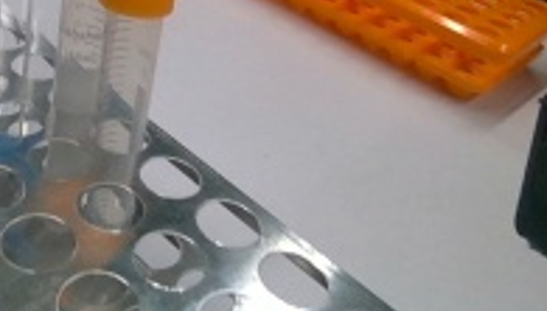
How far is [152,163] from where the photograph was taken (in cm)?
18.4

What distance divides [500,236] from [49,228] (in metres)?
0.25

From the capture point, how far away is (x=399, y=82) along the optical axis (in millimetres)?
435

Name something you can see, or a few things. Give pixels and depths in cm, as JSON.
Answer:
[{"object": "rack", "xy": [93, 301], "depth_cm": 13.9}]

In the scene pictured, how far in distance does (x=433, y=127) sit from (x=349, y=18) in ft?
0.35

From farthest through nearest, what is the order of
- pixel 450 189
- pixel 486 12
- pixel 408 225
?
pixel 486 12, pixel 450 189, pixel 408 225

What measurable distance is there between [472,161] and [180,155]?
0.24 metres

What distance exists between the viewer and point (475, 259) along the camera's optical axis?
312 mm

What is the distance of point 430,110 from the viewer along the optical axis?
41.4cm

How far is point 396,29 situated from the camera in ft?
1.45

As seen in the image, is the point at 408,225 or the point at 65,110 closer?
the point at 65,110

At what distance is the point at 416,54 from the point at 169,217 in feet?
0.99

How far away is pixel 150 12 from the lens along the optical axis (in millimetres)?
160

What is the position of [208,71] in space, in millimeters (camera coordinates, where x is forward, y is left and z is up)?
(380, 41, 53)

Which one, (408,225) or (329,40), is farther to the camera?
(329,40)

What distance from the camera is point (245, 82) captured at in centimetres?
37.9

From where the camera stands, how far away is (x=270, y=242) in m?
0.17

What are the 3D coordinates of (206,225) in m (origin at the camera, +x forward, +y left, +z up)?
(0.171, 0.019, -0.019)
